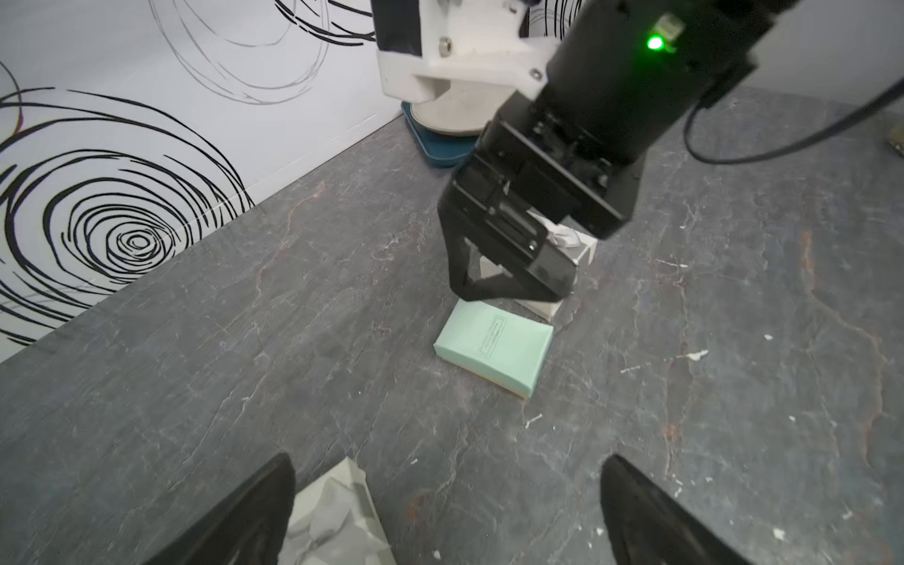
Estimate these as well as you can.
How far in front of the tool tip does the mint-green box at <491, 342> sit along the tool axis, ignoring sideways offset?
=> 14 centimeters
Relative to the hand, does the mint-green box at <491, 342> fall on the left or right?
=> Right
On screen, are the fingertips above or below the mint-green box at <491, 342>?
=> Below
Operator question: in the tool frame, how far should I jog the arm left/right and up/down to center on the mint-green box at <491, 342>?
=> 3 centimeters right; 6 centimeters down
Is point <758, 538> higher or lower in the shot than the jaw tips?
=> Lower
